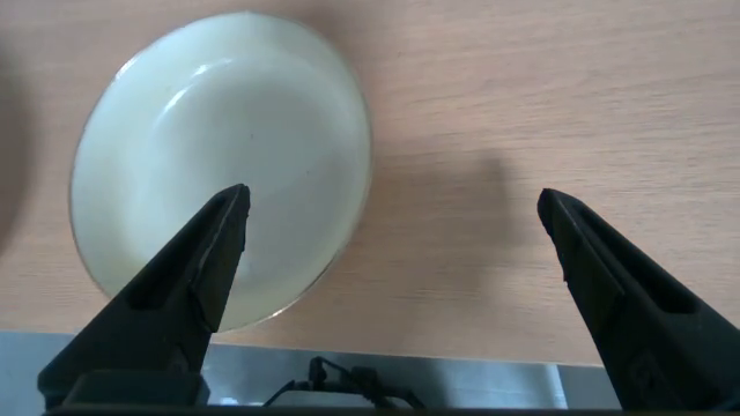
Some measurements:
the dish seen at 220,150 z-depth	19cm
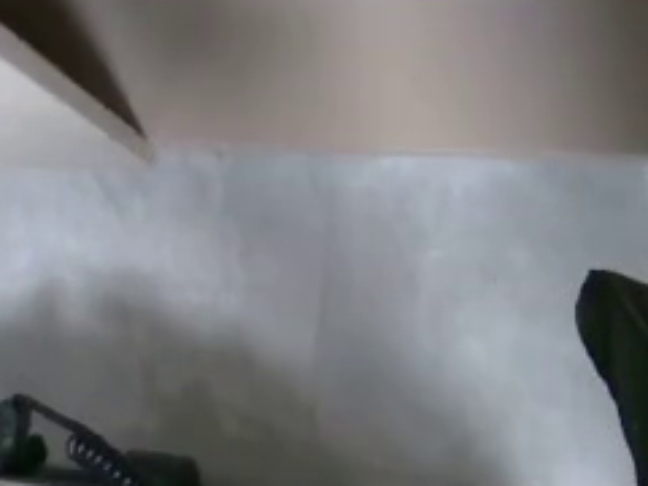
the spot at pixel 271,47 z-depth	65cm
